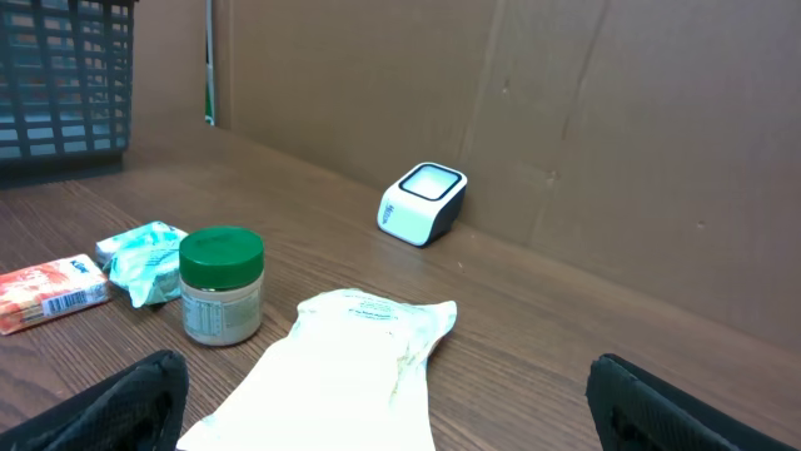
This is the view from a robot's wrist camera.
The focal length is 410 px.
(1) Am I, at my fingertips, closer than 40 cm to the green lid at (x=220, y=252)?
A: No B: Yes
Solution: B
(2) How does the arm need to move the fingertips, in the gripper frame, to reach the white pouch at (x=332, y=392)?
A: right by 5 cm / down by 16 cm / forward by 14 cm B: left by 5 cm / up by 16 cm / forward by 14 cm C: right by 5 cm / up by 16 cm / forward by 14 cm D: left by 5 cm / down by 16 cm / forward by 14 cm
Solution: D
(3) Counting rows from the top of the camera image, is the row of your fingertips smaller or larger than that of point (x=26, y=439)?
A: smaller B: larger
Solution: A
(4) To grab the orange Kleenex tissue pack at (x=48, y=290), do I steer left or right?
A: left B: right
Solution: A
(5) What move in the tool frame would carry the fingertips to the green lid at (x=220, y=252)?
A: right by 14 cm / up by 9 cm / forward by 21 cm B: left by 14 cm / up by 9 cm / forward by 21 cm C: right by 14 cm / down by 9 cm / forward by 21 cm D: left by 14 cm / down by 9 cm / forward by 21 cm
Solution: D
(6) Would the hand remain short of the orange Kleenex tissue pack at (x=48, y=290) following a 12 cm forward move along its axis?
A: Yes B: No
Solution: A
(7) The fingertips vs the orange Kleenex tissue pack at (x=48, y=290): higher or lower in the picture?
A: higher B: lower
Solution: B
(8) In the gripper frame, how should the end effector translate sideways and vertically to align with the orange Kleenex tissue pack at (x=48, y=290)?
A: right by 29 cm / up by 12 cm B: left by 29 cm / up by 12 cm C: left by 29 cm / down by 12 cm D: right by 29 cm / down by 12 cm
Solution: C
